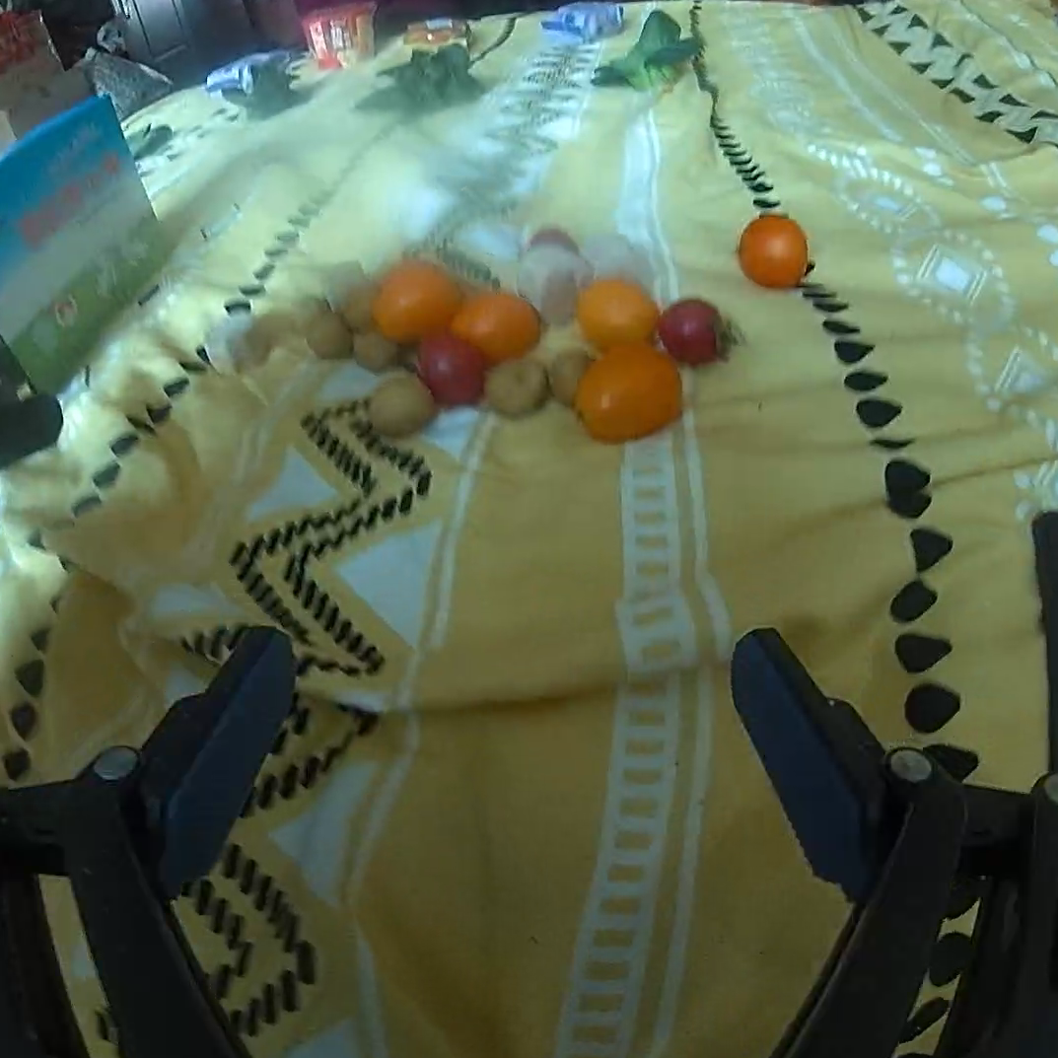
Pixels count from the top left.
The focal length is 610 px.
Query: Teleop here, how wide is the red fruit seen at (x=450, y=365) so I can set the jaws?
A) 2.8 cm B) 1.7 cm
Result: A
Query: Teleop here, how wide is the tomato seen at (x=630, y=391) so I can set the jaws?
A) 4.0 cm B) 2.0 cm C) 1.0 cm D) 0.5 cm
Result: A
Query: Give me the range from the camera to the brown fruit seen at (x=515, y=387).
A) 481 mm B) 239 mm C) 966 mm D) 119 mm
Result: B
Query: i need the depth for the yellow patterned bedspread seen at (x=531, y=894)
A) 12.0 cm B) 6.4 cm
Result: A
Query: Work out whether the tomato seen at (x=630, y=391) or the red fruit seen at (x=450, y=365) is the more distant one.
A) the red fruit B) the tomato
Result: A
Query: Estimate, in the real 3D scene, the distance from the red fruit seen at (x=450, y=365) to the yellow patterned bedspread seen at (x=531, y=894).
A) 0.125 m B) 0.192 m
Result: B
